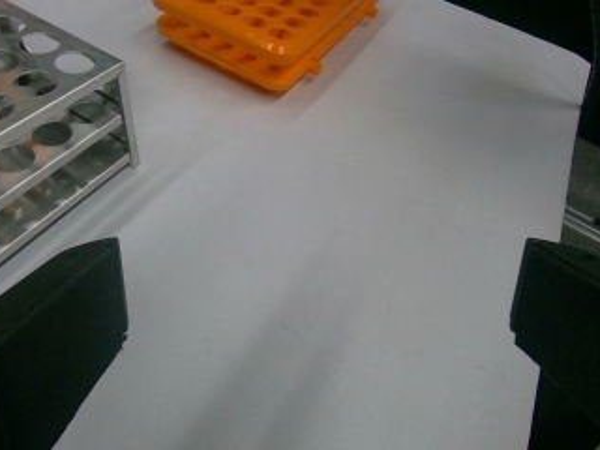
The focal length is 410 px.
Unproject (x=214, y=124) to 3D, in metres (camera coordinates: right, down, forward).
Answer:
(-0.063, -0.074, 0.295)

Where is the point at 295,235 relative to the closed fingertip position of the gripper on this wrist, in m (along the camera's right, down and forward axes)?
(-0.008, 0.000, 0.140)

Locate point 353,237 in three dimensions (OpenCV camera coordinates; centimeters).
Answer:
(3.4, 0.8, 26.1)

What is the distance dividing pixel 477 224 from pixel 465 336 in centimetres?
9.0

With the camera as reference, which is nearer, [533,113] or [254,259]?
[254,259]

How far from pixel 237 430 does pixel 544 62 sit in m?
0.48

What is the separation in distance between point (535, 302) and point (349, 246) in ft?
0.57

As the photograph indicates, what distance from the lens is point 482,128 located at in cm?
36.0

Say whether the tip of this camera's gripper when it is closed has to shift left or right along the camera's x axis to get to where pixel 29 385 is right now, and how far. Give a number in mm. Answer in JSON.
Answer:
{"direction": "left", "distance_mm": 45}

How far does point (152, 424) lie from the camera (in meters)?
0.18

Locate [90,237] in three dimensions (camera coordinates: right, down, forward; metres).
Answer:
(-0.117, 0.007, 0.222)

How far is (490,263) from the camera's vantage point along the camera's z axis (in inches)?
10.71

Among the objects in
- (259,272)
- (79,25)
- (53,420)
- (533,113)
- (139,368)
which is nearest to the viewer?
(53,420)

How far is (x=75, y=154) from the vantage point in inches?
8.08

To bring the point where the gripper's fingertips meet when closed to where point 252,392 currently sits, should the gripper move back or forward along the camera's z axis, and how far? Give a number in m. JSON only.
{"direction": "forward", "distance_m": 0.080}

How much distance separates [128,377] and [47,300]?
0.14 metres

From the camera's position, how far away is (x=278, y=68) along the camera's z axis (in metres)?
0.31

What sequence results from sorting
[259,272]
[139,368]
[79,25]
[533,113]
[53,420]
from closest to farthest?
1. [53,420]
2. [139,368]
3. [259,272]
4. [79,25]
5. [533,113]

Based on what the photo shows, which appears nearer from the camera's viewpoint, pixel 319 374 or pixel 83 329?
pixel 83 329

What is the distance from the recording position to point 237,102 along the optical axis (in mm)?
315

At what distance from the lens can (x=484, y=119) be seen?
36.8 centimetres

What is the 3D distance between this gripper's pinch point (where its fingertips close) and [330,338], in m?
0.12

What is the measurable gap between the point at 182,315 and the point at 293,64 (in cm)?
20.8

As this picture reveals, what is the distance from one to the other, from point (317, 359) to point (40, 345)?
0.17 meters

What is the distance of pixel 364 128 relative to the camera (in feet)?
1.08

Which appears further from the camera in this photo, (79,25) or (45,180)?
(79,25)

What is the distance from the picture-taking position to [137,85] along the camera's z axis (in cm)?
30.3
